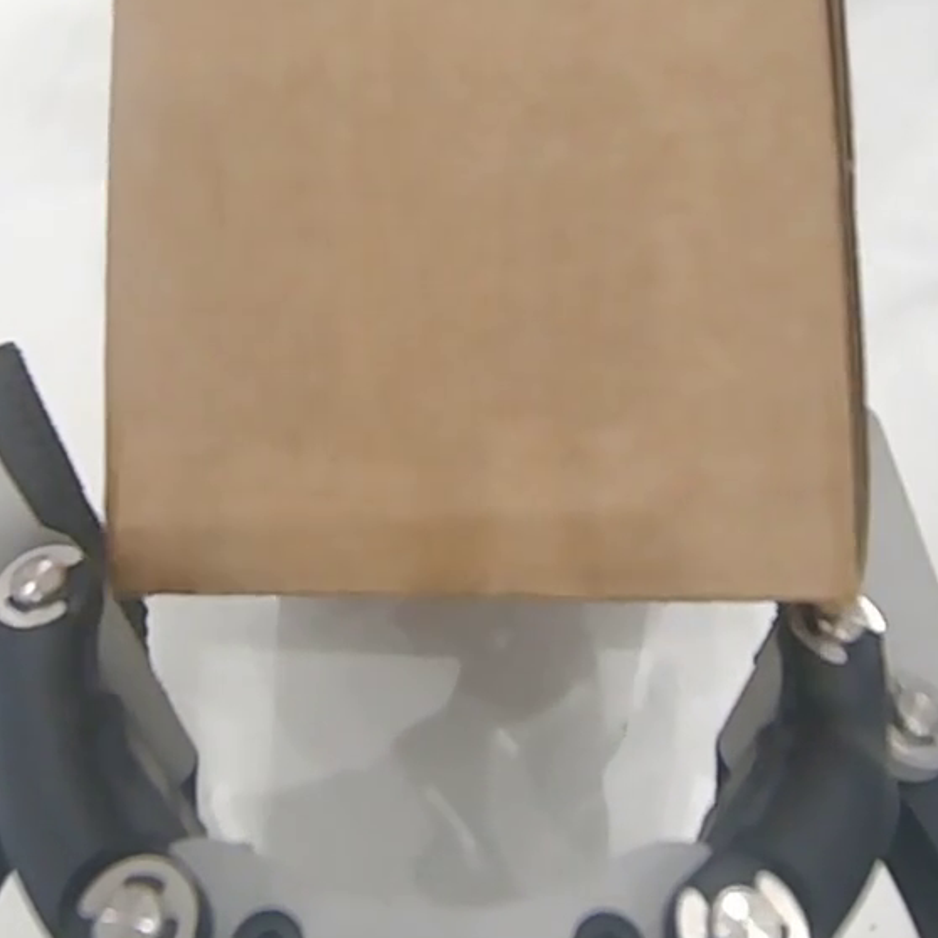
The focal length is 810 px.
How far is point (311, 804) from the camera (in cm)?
14.4
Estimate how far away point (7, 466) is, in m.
0.084
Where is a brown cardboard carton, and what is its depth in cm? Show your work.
Pixel: (486, 214)
Edges: (110, 220), (851, 220)
Span in the image = 851 - 110 = 741 px
Physical span ~ 8.3 cm
Distance from the camera = focal length * physical span / span in the image = 810 * 8.3 / 741 = 9.1 cm
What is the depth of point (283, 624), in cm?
15.8
